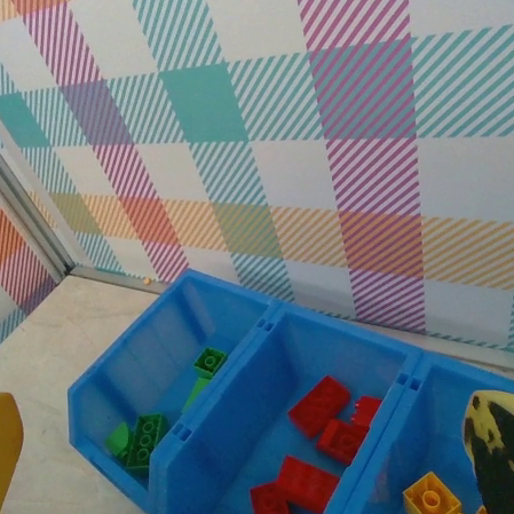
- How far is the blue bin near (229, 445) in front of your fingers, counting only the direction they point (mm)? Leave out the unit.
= 242
